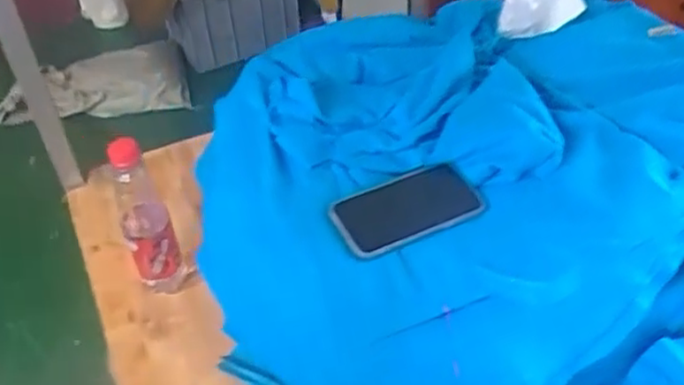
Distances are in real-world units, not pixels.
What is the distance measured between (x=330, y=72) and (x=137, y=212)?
283mm

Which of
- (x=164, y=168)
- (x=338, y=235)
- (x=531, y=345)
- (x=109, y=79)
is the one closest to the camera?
(x=531, y=345)

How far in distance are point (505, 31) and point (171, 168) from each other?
50.2 cm

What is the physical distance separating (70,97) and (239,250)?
199.3cm

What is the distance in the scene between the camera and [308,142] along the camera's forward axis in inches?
29.08

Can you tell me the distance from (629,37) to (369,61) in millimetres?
339

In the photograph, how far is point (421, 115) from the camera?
2.478 feet

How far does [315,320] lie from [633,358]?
11.69 inches

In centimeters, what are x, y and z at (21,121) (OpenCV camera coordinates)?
(-115.6, -25.7, 250.7)

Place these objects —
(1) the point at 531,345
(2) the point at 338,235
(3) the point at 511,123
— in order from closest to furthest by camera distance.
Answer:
1. (1) the point at 531,345
2. (2) the point at 338,235
3. (3) the point at 511,123

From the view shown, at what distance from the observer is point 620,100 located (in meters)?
0.797

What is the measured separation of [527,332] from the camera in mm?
595

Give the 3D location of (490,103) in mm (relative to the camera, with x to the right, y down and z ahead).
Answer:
(161, -96, 752)

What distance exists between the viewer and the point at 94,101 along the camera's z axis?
97.96 inches

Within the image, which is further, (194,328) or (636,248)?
(194,328)

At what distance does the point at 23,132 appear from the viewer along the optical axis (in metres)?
2.517

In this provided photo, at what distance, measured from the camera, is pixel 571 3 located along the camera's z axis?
0.975 meters

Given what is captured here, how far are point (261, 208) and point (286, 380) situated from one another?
0.177m

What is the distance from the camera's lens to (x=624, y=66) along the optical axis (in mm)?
838

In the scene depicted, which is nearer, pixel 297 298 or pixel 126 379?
pixel 297 298

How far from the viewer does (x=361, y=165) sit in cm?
71.7

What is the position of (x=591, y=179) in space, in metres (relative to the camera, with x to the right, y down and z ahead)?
(0.245, -0.013, 0.682)
